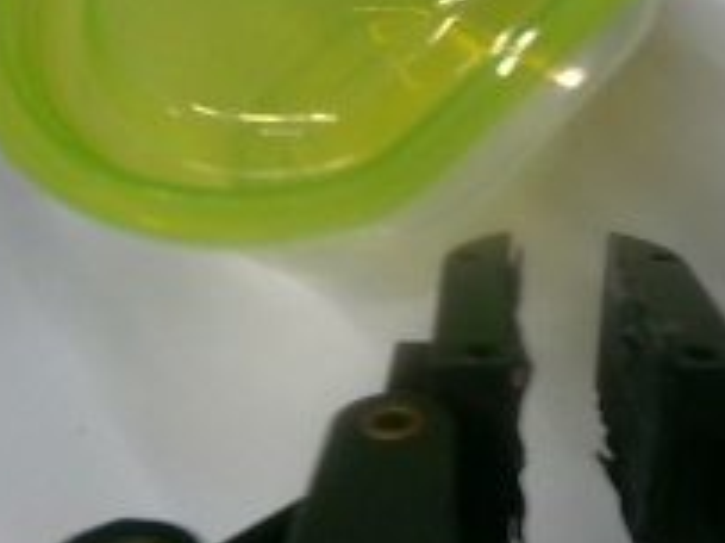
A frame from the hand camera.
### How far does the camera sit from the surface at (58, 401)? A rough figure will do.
170 mm

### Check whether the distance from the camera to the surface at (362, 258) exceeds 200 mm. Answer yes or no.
no

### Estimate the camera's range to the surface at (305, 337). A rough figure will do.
159 mm

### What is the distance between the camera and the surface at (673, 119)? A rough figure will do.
154 mm

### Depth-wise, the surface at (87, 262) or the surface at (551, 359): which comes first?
the surface at (551, 359)

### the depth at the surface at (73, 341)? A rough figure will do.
175 mm

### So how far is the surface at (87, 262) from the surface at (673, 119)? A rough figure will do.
132 mm

